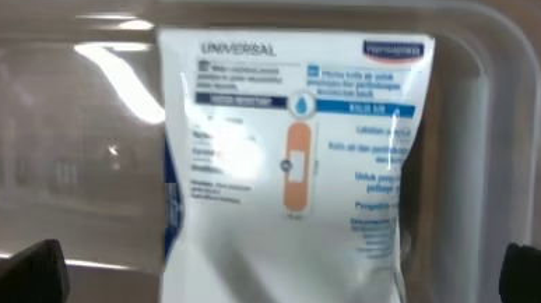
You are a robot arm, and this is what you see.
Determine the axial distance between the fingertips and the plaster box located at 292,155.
For the fingertips to be even with the plaster box located at 292,155, the arm must advance 35 mm.
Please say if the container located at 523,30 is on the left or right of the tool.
Relative to my fingers, the container located at 523,30 is on my right.
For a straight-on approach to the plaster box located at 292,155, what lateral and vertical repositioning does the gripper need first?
To aim the arm at the plaster box located at 292,155, jog it 1 mm left and 5 mm up.
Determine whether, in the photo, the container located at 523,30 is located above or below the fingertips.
The container located at 523,30 appears above the fingertips in the photo.
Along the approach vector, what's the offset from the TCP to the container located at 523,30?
Looking down the gripper's axis, the fingertips are behind the container located at 523,30 by 118 mm.
